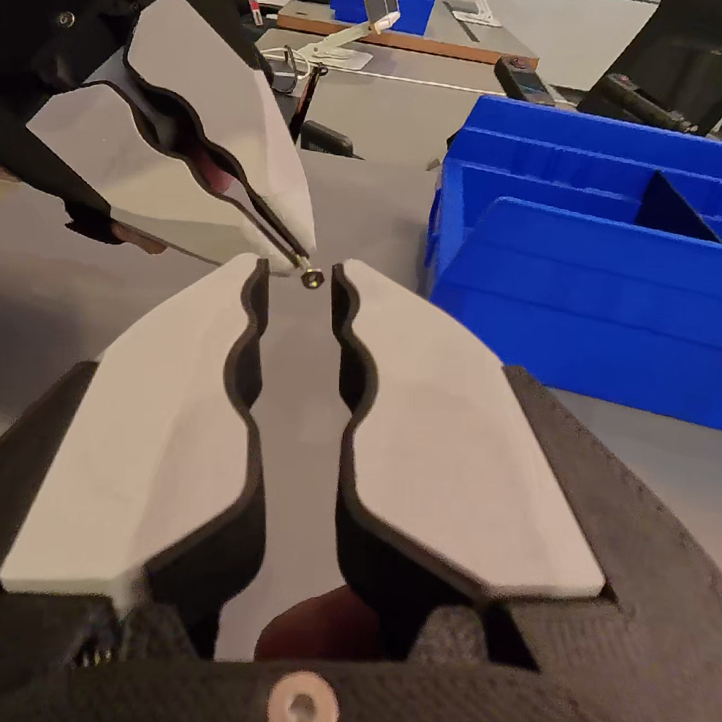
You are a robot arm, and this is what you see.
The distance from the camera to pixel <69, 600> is 2.5 in.
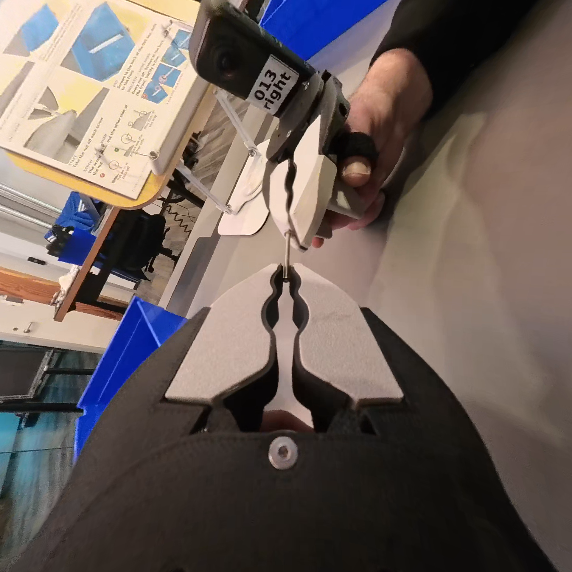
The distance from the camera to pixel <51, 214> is 129.4 in.
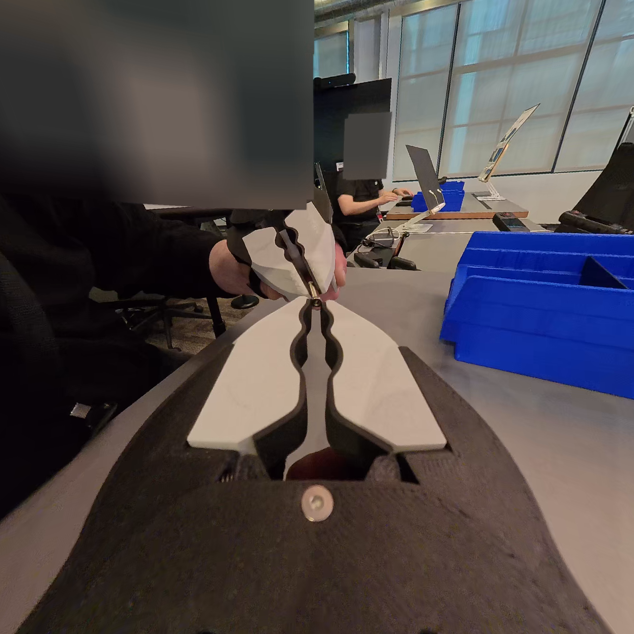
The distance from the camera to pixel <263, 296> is 8.9 in.
